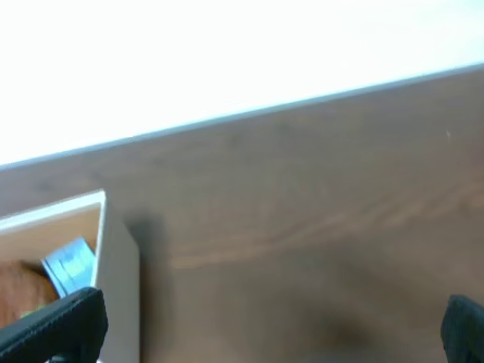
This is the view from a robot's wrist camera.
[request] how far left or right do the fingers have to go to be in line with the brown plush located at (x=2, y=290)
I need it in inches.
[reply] 10.0 inches left
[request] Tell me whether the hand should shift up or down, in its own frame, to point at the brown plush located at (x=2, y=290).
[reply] down
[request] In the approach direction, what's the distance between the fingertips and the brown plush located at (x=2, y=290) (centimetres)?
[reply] 18.9 centimetres
